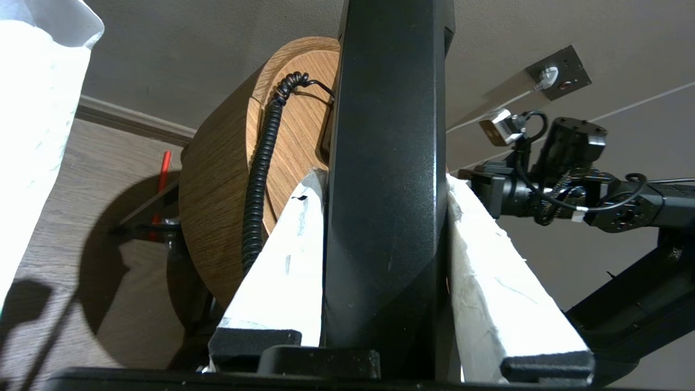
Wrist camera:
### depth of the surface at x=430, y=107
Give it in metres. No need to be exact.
0.10 m

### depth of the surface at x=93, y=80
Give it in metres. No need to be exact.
0.64 m

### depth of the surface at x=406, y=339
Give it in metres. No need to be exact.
0.09 m

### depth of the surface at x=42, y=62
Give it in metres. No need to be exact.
0.20 m

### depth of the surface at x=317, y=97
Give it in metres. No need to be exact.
0.43 m

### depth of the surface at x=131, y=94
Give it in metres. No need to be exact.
0.69 m

